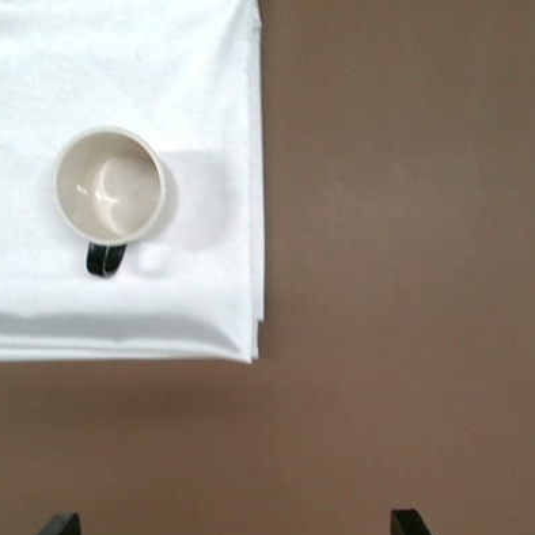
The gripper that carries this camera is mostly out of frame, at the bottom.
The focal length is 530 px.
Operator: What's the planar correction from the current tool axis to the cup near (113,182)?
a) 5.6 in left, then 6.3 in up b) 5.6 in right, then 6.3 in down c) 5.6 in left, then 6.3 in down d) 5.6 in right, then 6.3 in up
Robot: a
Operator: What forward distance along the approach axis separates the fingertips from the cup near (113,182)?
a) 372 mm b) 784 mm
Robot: a
